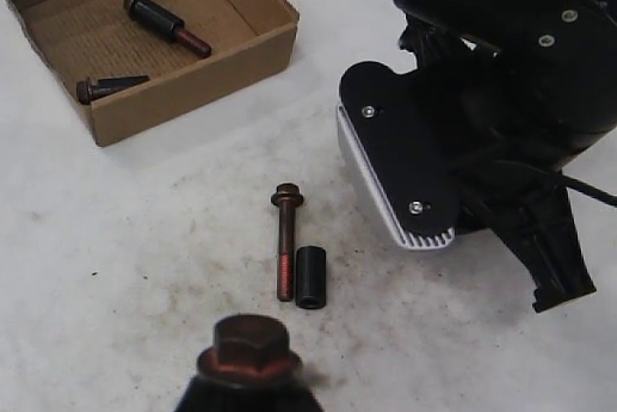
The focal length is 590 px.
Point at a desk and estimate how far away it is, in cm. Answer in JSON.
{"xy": [31, 350], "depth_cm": 31.9}
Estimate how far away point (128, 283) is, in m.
0.341
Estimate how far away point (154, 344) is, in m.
0.325
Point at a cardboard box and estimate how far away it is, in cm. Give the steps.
Position in the image: (198, 85)
Edges: (51, 68), (284, 68)
Apparent size = 284 − 51 = 233 px
Physical size ≈ 16.4 cm
Distance = focal length × physical size ÷ apparent size = 590 × 16.4 ÷ 233 = 41.5 cm
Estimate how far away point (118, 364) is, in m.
0.318
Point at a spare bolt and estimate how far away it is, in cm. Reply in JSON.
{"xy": [285, 245], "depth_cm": 34.8}
